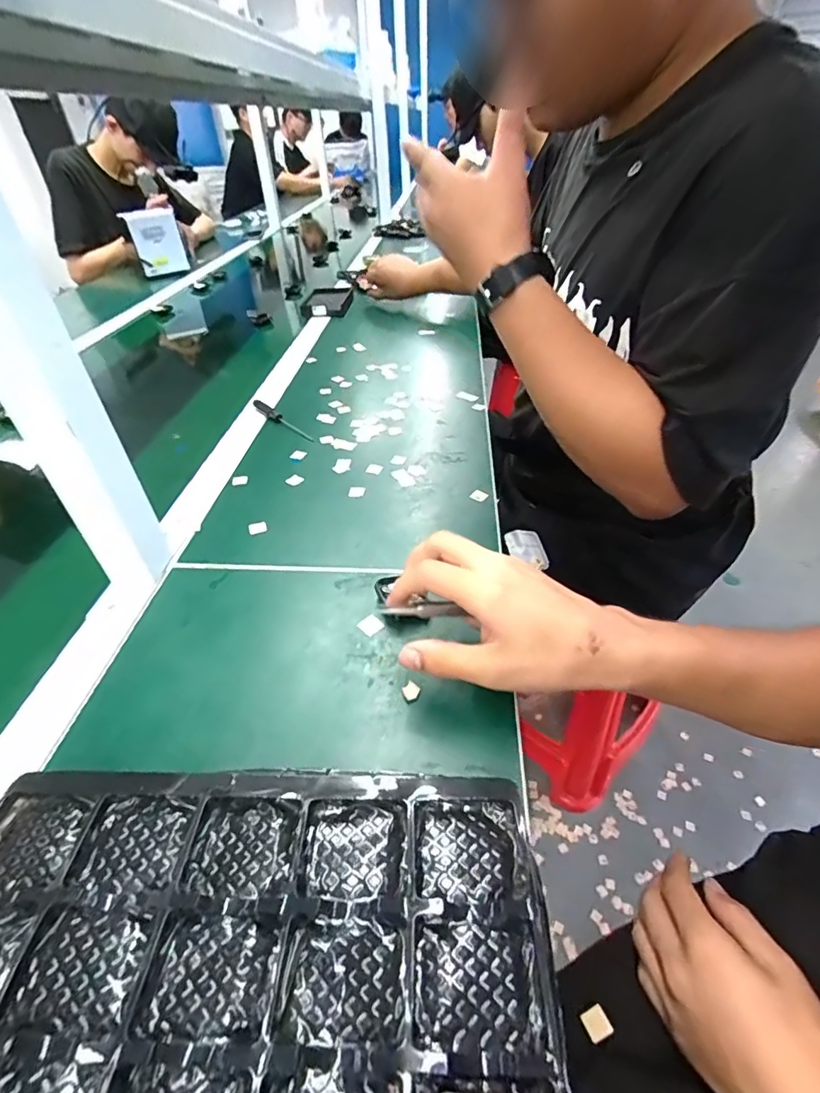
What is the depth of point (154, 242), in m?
1.329
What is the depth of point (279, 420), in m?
0.648
